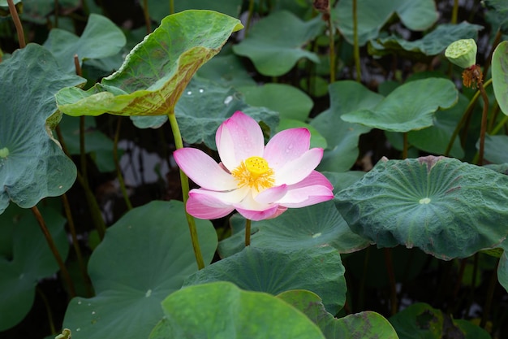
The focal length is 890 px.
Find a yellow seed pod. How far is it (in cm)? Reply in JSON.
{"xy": [462, 53], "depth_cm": 132.2}
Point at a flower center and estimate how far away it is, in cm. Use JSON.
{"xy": [254, 174], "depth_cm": 119.8}
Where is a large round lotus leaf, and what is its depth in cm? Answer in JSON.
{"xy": [155, 67], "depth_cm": 126.7}
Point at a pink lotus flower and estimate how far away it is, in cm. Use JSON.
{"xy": [253, 171], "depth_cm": 119.8}
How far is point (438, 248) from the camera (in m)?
1.197
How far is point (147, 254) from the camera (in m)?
1.478
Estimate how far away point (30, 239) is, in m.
1.695
